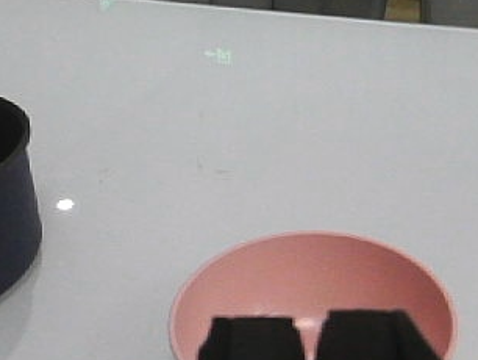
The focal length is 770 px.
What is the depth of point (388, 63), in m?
0.80
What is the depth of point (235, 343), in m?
0.11
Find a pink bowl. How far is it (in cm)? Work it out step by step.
Location: (313, 276)
Opposite edges: (172, 306), (447, 292)
Size in pixels = √((447 - 172)² + (306 - 292)²) = 275 px
Actual size ≈ 13.9 cm
Depth = focal length × actual size / size in pixels = 770 × 13.9 / 275 = 38.9 cm
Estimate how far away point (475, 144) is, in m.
0.64
